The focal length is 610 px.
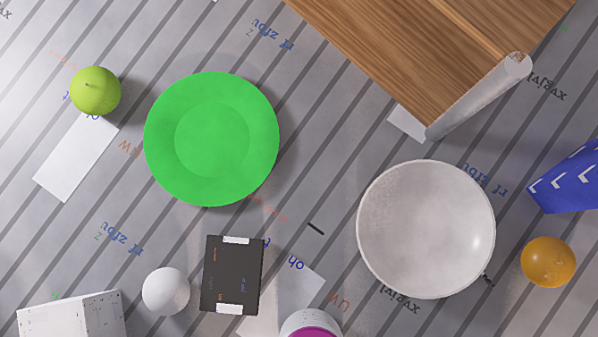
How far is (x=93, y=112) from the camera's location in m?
0.733

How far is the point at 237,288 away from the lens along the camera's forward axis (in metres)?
0.719

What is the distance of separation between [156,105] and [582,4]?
1.820ft

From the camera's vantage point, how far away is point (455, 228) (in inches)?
29.55

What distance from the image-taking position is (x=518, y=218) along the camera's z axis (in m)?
0.756

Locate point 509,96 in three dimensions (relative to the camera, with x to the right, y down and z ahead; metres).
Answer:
(0.263, -0.090, 0.774)

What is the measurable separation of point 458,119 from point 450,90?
0.137 m

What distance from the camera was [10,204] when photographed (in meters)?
0.760

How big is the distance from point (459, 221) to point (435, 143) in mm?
100

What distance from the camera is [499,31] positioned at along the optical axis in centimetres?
47.3

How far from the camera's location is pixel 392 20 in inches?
30.25

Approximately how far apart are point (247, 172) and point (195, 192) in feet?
0.226

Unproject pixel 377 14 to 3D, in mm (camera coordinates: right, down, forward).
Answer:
(99, -193, 769)

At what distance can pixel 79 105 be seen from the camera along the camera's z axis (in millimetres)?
729

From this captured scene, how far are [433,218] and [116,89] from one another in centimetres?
41.9

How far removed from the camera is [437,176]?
744 millimetres

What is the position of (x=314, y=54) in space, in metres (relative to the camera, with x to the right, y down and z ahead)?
(0.019, -0.147, 0.781)
